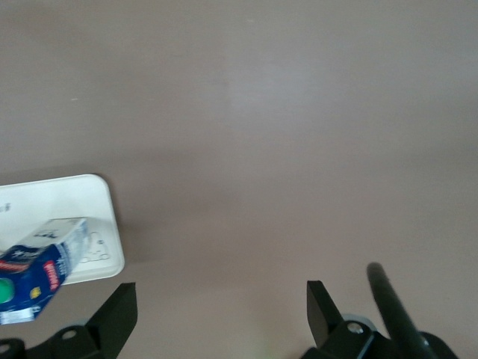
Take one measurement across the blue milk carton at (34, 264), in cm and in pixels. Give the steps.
True size ≈ 9.6 cm
Opposite edges: (12, 246), (60, 284)
Size in pixels = √((60 - 12)² + (284 - 246)²) = 61 px
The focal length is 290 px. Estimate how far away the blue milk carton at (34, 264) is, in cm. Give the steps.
Depth = focal length × true size / size in pixels = 290 × 9.6 / 61 = 45.6 cm
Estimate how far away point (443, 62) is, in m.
0.60
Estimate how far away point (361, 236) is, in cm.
66.3
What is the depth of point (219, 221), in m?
0.62
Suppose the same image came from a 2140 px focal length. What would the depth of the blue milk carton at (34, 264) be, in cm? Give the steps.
Depth = focal length × true size / size in pixels = 2140 × 9.6 / 61 = 336.8 cm
